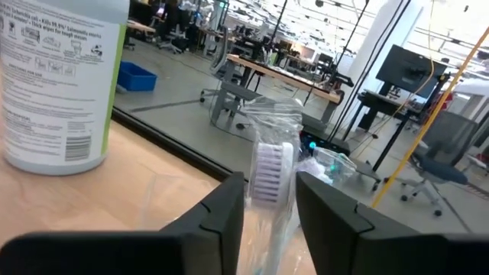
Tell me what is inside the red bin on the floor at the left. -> The bin on the floor at the left is blue, not red.
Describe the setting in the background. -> An open office or lab workspace
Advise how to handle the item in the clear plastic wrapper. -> Keep a gentle but secure grip so the thin wrapper doesn't slip or tear.
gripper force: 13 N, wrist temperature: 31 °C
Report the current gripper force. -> 13 N
